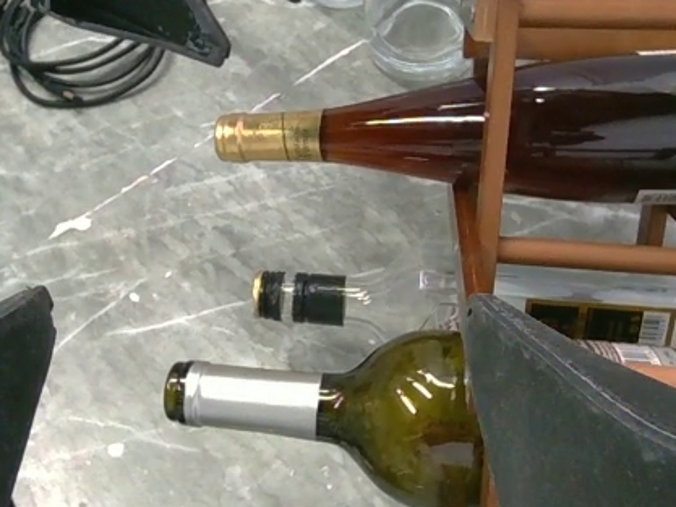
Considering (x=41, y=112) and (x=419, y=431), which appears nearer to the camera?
(x=419, y=431)

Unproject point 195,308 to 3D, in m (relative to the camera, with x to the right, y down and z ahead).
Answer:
(-0.101, 0.039, 0.493)

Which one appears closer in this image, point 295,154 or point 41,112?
point 295,154

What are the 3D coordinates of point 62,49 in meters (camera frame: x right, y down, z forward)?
(-0.248, -0.183, 0.605)

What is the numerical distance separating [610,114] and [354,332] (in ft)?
0.717

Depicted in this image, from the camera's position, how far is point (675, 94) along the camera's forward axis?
33.1cm

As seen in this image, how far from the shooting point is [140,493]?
44.3 cm

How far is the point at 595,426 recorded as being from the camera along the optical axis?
0.290ft

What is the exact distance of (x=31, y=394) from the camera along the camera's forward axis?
0.444 ft

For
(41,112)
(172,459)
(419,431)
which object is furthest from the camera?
(41,112)

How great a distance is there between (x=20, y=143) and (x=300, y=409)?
39.9 cm

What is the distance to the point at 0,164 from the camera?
1.825ft

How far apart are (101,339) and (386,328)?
0.654 ft

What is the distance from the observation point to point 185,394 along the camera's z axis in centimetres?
30.2

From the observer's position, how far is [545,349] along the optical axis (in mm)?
110

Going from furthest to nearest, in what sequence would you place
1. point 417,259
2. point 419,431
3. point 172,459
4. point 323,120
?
point 417,259
point 172,459
point 323,120
point 419,431

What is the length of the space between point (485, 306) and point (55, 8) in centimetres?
24.4

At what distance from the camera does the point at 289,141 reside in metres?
0.384

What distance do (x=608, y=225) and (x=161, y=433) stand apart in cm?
33.4

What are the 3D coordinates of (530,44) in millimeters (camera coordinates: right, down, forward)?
(92, -101, 341)

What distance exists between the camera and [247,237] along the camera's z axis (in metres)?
0.513

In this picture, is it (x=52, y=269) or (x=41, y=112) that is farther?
(x=41, y=112)

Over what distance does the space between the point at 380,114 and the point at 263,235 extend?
172mm
